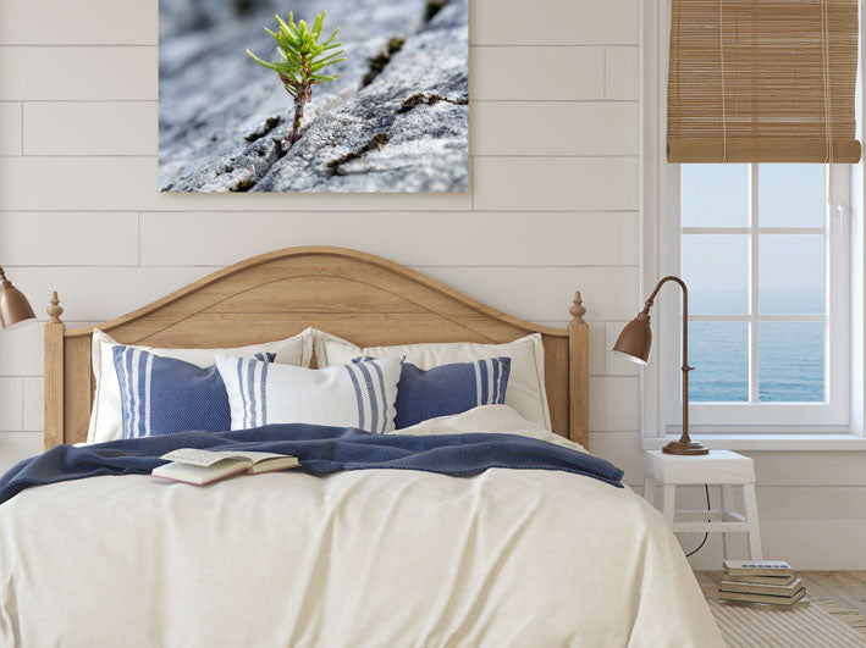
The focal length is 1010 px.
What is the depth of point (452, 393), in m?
3.240
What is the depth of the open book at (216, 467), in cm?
243.9
